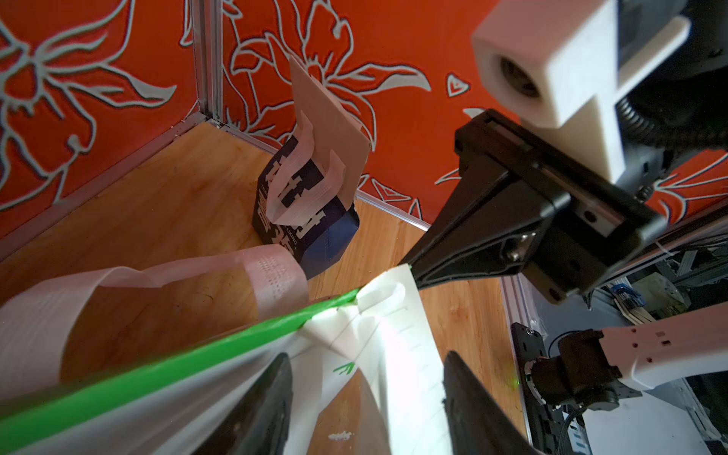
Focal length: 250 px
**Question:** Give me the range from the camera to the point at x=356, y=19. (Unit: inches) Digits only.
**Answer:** 16.6

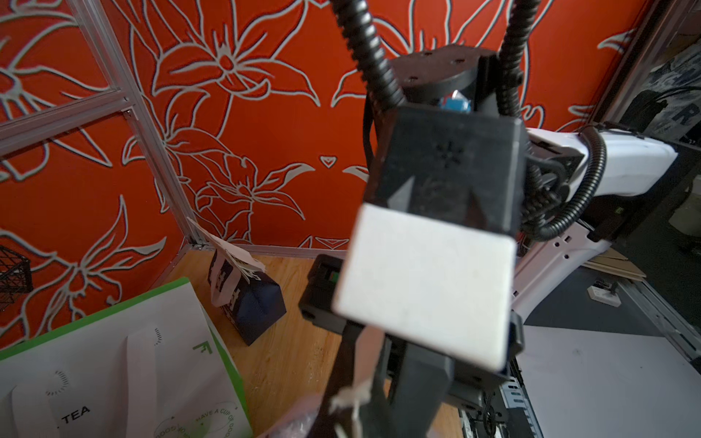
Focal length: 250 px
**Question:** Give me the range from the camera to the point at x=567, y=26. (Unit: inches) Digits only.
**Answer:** 17.2

